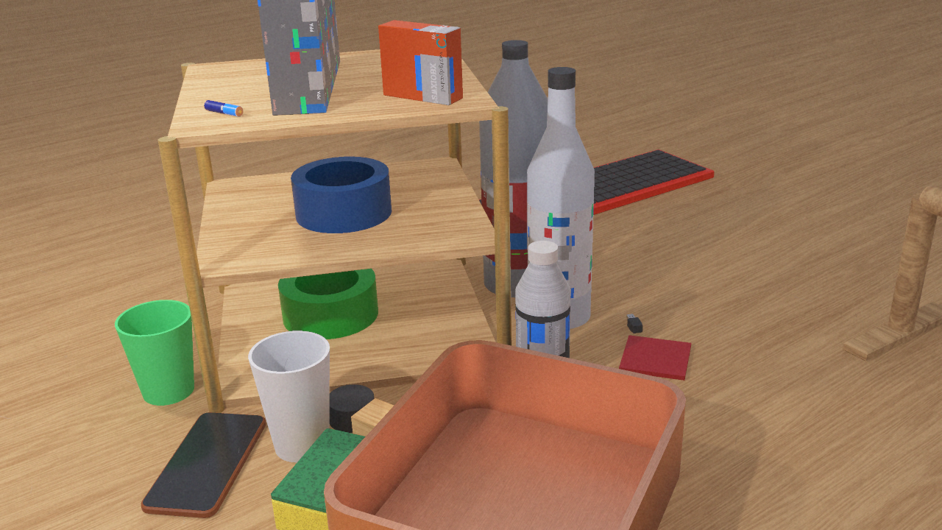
Q1. Is it the bottle at (564, 193) or point (307, 427) that's closer to the camera?
[a] the bottle at (564, 193)
[b] point (307, 427)
A1. [b] point (307, 427)

Q2. What's the 3D distance the plug at (634, 324) to the bottle at (564, 193)?
[a] 18.3 centimetres
[b] 39.0 centimetres
[c] 8.6 centimetres
A2. [a] 18.3 centimetres

Q3. Estimate the distance that separates the cup at (159, 352) and the battery at (223, 108).
[a] 16.1 centimetres
[b] 25.9 centimetres
A3. [b] 25.9 centimetres

Q4. How far away does the battery at (223, 108) sit from the point where this was shot?
[a] 24.8 centimetres
[b] 12.9 centimetres
[c] 47.8 centimetres
[d] 92.0 centimetres
A4. [d] 92.0 centimetres

Q5. Need the closer of the plug at (634, 324) and point (210, 503) to the camera.
[a] the plug at (634, 324)
[b] point (210, 503)
A5. [b] point (210, 503)

